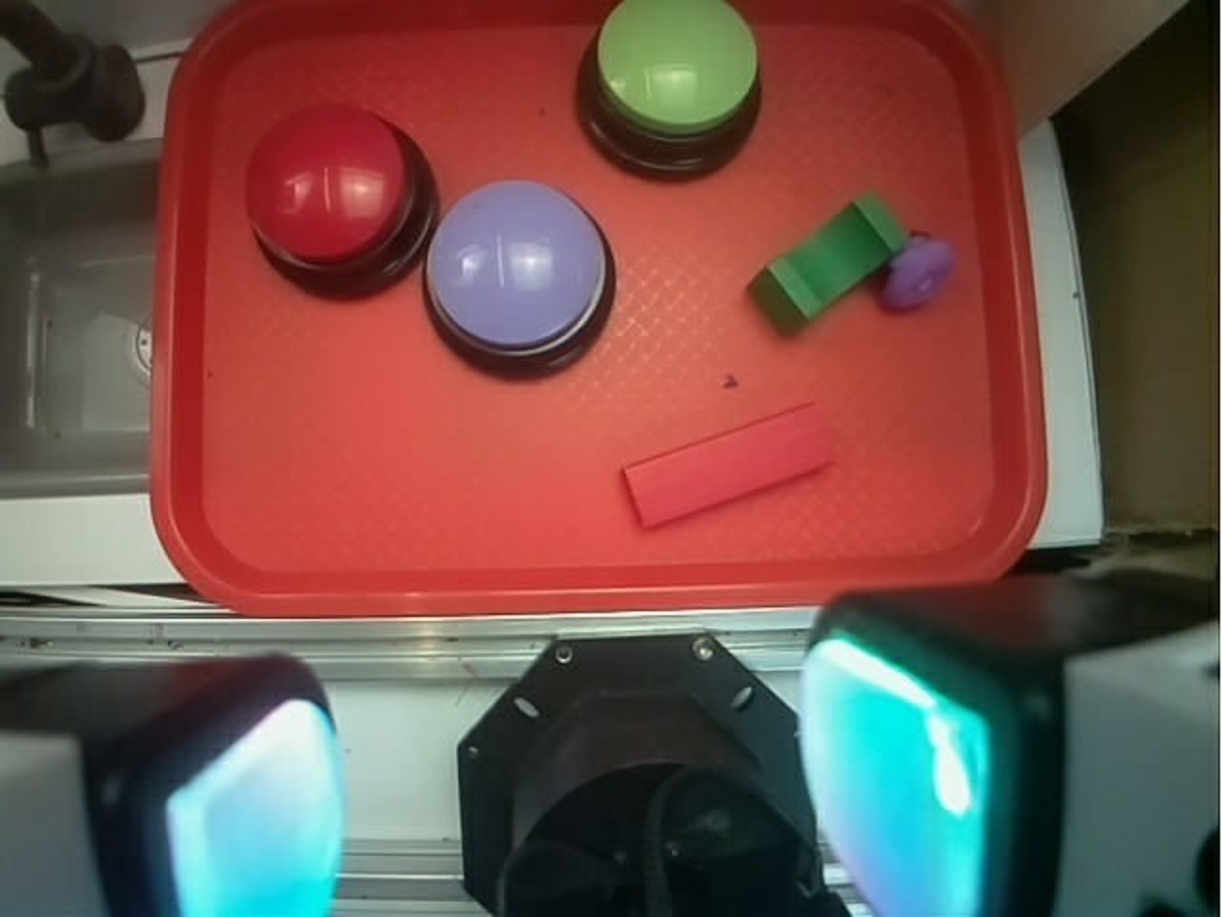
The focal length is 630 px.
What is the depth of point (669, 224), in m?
0.296
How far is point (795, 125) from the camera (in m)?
0.300
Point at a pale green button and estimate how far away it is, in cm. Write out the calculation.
Location: (669, 79)
Edge pixels: (594, 70), (757, 70)
Size in the image = 757 - 594 = 163 px
Actual size ≈ 7.2 cm
Depth = focal length · actual size / size in the image = 630 · 7.2 / 163 = 27.8 cm
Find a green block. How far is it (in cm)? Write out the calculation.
Location: (825, 260)
Edge pixels: (764, 312), (892, 215)
Size in the image = √((892 - 764)² + (312 - 215)²) = 161 px
Actual size ≈ 6.7 cm
Depth = focal length · actual size / size in the image = 630 · 6.7 / 161 = 26.2 cm
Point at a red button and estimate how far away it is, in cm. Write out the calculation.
Location: (335, 188)
Edge pixels: (331, 104), (331, 274)
Size in the image = 274 - 104 = 170 px
Actual size ≈ 7.5 cm
Depth = focal length · actual size / size in the image = 630 · 7.5 / 170 = 27.8 cm
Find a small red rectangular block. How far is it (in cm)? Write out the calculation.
Location: (726, 465)
Edge pixels: (632, 501), (830, 431)
Size in the image = √((830 - 632)² + (501 - 431)²) = 210 px
Actual size ≈ 9.3 cm
Depth = focal length · actual size / size in the image = 630 · 9.3 / 210 = 27.9 cm
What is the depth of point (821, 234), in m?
0.273
